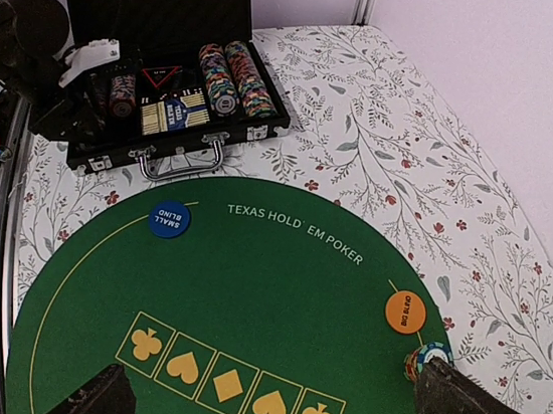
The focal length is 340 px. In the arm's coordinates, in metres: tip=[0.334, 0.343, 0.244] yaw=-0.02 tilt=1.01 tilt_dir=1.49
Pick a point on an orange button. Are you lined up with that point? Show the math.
Orange button: pixel (405, 312)
Going straight down, the gripper lands at: (250, 399)
Gap right in the image ≈ 0.166 m
Gap up in the image ≈ 0.082 m
Image right, in the arm's axes = (cos(yaw), sin(yaw)) = (cos(-0.02), sin(-0.02)) = (1.000, -0.020)
Image up, in the arm's axes = (-sin(yaw), cos(yaw)) = (0.020, 1.000)
Move = gap right × image right + gap up × image up = 0.166 × (1.000, -0.020) + 0.082 × (0.020, 1.000) = (0.168, 0.079) m
Goal = tip + move = (0.334, 0.343) + (0.168, 0.079) = (0.502, 0.422) m
Distance to move = √(0.168² + 0.079²) = 0.186 m
Lined up (within 0.02 m)? 0.186 ≥ 0.02, so no
